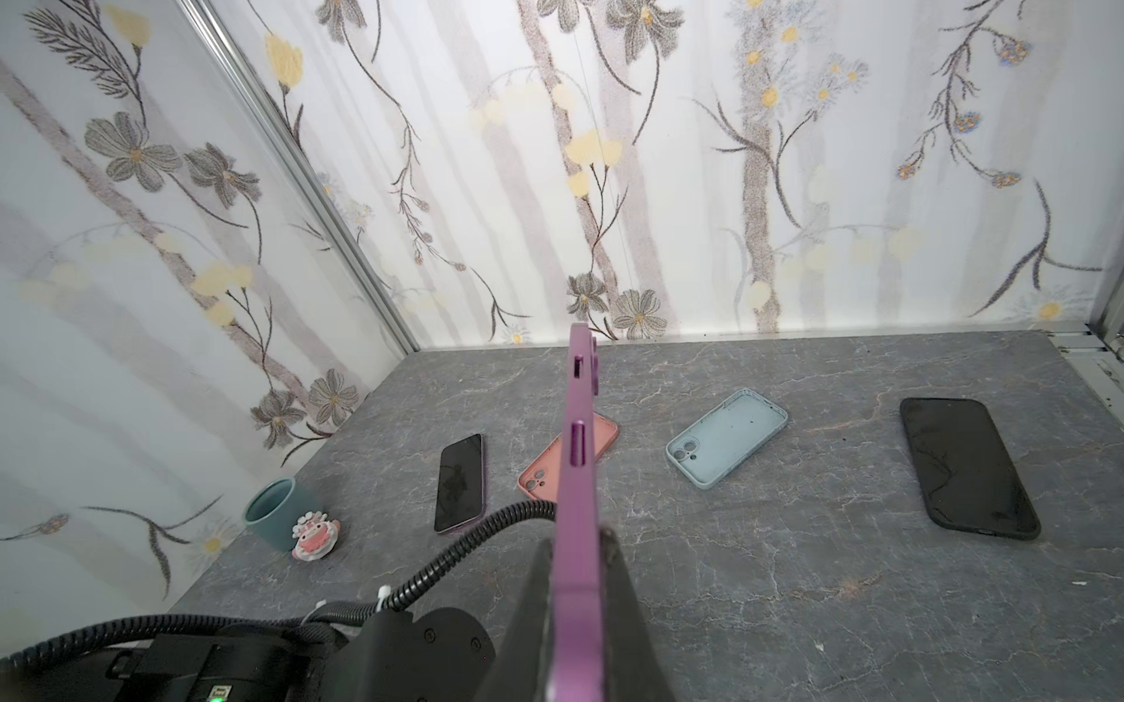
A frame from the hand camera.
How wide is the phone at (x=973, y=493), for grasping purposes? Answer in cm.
9.1cm
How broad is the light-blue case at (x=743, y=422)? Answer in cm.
7.5cm
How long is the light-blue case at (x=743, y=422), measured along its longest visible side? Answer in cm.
15.1cm
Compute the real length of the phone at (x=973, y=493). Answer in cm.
14.7cm
